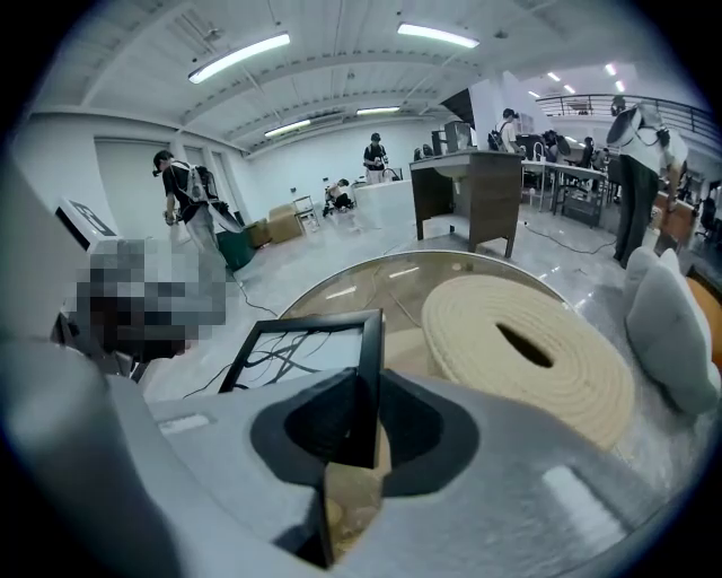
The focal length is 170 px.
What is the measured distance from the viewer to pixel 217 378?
0.798 m

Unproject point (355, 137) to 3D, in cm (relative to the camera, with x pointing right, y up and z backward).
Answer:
(-28.4, 464.4, -443.5)

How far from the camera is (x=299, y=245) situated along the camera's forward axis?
2.689 m

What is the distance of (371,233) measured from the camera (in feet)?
7.631

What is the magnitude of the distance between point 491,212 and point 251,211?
5503mm

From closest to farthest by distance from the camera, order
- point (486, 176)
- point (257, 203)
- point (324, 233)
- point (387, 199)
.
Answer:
1. point (486, 176)
2. point (387, 199)
3. point (324, 233)
4. point (257, 203)

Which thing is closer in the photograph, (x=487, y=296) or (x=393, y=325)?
(x=487, y=296)

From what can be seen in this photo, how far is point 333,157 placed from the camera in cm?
468.8

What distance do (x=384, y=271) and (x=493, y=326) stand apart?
1.286 feet

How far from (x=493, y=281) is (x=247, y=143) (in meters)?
6.645

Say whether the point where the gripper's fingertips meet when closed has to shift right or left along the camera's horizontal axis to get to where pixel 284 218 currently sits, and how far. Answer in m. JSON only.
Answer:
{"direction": "left", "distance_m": 1.600}

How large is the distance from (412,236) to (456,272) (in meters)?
1.563

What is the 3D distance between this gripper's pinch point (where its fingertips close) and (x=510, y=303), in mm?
180

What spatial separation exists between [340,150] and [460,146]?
3.584 metres

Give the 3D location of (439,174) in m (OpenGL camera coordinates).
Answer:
(0.726, 1.071, -1.429)

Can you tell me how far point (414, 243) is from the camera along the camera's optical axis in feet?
5.666

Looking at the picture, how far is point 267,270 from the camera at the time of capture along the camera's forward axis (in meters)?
2.097

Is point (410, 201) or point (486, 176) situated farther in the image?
point (410, 201)

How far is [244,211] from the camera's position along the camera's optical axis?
13.089ft

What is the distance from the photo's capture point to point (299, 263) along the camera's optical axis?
201.0 centimetres

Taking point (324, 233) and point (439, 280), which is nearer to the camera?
point (439, 280)

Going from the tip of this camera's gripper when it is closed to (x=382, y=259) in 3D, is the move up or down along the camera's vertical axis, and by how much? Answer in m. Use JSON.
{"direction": "up", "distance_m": 0.130}

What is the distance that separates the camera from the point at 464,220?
1.420 m

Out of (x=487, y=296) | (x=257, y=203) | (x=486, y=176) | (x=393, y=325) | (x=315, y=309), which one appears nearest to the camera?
(x=487, y=296)

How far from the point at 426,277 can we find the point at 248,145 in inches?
259.56

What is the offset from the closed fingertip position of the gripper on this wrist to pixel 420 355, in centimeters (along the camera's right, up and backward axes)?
(17.9, -16.7, -39.0)

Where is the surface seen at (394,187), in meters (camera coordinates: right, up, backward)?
(0.401, 1.316, -2.148)
